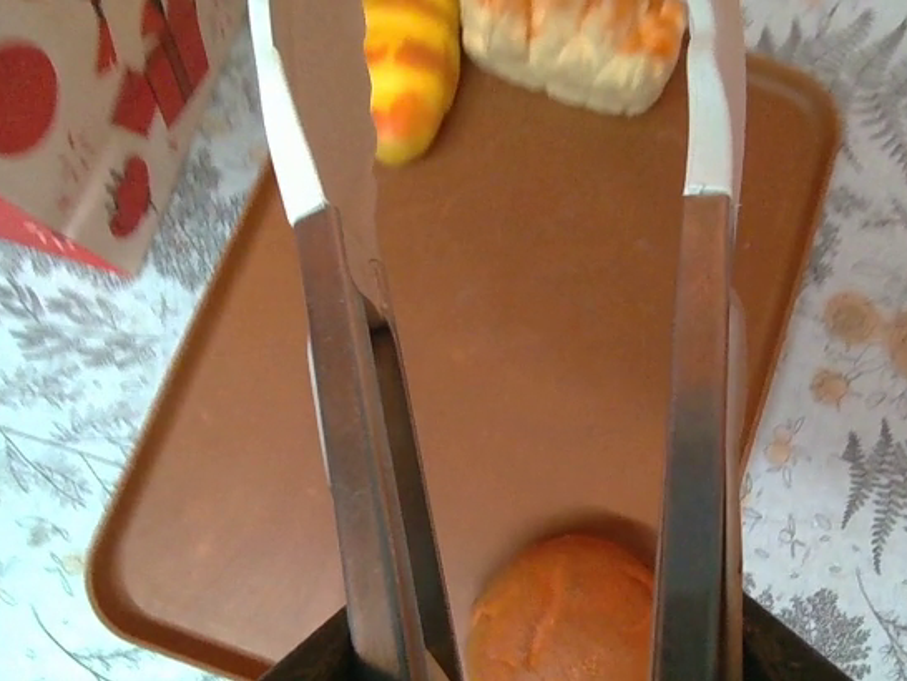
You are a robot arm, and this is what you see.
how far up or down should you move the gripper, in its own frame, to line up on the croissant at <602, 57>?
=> up by 81 mm
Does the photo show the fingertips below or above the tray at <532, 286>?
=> below
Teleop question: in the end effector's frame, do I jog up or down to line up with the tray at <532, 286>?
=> down
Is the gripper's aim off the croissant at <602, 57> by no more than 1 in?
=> no
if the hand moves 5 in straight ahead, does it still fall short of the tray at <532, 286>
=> yes
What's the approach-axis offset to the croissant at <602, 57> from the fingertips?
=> about 275 mm
